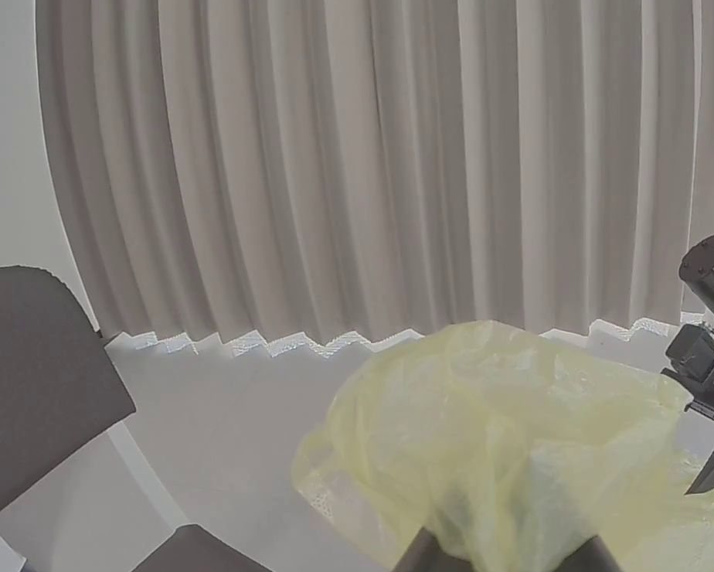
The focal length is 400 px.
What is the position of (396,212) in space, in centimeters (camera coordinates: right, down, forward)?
(13.3, -26.0, 141.8)

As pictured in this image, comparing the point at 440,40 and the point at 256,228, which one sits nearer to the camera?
the point at 440,40

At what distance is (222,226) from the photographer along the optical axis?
5.328 ft

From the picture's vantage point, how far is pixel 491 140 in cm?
119.8

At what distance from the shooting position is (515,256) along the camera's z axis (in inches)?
51.34

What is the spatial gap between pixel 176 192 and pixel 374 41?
958 mm

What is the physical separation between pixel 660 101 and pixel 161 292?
211.9 centimetres

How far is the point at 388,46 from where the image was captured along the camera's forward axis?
1.170 meters

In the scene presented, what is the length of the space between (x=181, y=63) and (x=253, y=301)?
0.940 metres

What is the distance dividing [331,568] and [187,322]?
4.147 ft

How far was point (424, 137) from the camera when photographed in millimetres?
1254

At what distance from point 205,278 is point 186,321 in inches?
10.45

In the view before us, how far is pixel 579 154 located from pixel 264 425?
1.338 m

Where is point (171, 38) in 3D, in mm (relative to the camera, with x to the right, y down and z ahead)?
(-741, -862, 1325)

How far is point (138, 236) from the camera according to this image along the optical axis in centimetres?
170.9

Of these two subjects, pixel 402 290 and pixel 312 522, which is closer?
pixel 312 522

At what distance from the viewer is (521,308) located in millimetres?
1373

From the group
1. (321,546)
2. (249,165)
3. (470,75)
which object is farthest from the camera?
(249,165)

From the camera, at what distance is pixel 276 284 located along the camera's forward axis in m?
1.657

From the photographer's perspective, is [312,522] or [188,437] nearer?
[312,522]

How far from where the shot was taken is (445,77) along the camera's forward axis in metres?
1.157

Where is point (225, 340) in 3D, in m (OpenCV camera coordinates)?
(-0.570, 0.234, 1.773)

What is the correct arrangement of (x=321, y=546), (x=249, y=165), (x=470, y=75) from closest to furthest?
(x=321, y=546)
(x=470, y=75)
(x=249, y=165)
